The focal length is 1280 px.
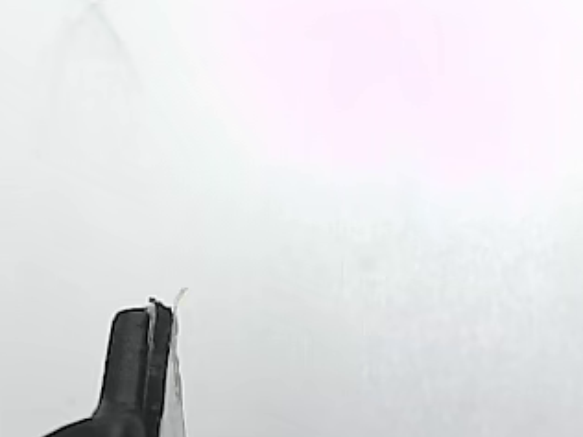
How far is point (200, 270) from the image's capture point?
0.684 feet

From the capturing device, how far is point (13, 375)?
0.662 feet

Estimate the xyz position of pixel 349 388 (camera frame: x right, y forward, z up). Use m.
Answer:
(0.009, 0.204, -0.027)

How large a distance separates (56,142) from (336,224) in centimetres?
4.9

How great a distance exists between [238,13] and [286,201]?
35 millimetres

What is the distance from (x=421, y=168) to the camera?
0.215m

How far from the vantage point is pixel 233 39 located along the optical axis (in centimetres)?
22.0

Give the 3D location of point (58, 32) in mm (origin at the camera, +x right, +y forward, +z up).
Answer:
(-41, 220, 32)

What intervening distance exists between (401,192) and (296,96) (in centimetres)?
2.4

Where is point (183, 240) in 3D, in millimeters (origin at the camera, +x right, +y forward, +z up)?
(-18, 210, -4)

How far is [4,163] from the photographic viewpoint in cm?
21.2

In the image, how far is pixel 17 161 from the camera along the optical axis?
0.697ft

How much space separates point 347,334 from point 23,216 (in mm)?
57

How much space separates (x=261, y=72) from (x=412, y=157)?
3.0cm

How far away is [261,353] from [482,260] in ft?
0.131

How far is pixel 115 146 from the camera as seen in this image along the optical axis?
0.702ft

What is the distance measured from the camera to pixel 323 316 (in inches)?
8.17

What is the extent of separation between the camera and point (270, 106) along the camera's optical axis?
21.7 cm
